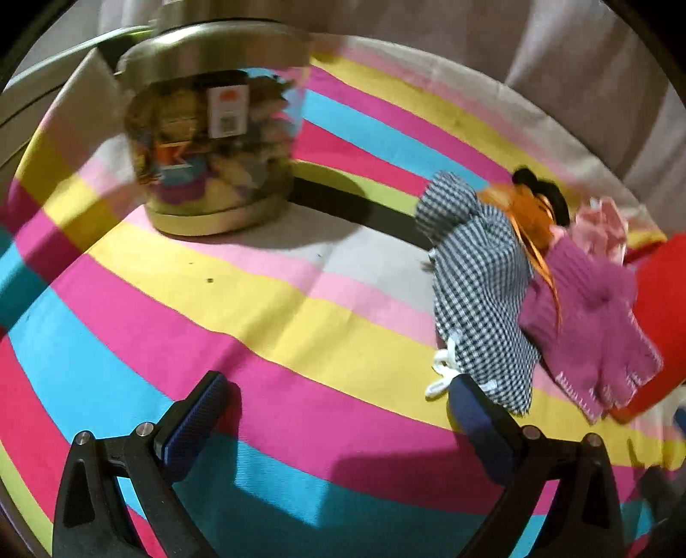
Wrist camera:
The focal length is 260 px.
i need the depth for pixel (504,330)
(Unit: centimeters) 12.5 centimeters
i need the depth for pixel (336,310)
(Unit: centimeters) 14.9 centimeters
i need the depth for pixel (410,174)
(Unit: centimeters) 29.1 centimeters
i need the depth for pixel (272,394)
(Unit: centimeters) 11.3 centimeters
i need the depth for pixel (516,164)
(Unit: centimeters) 30.1 centimeters
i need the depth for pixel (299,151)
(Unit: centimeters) 26.9 centimeters
